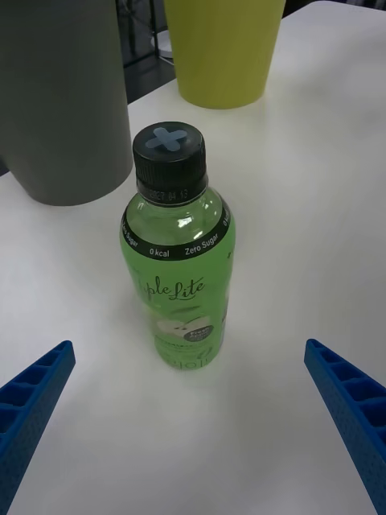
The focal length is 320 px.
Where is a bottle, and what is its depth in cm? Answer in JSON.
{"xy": [178, 278], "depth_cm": 15.5}
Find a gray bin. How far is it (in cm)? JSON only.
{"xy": [65, 97], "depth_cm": 30.0}
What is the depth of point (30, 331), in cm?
30.3
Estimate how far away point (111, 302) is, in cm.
31.8
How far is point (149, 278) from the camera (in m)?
0.160
